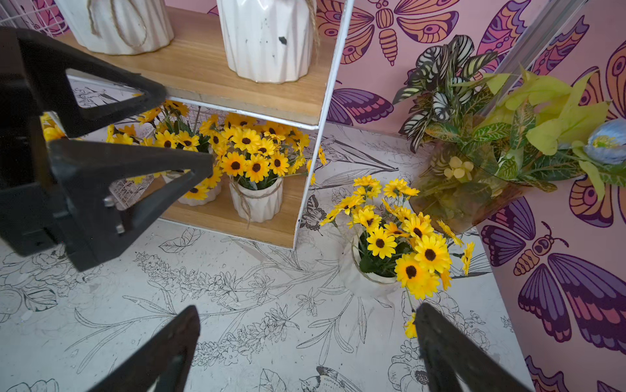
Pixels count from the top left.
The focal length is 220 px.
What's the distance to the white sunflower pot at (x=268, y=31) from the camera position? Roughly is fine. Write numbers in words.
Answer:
Eighteen centimetres
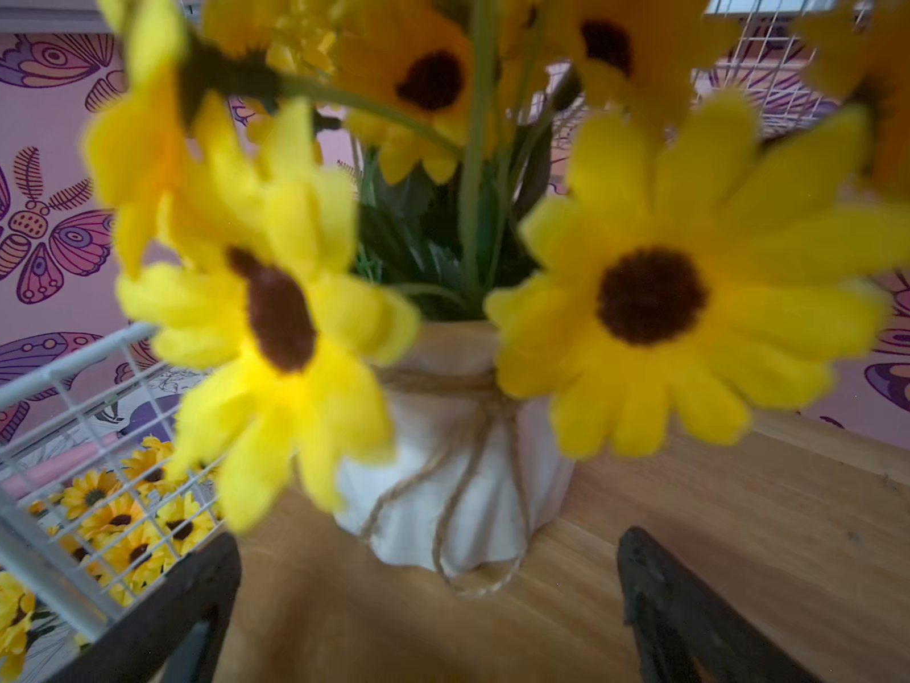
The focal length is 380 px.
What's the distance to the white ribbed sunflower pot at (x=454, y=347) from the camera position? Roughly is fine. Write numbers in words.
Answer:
Seven centimetres
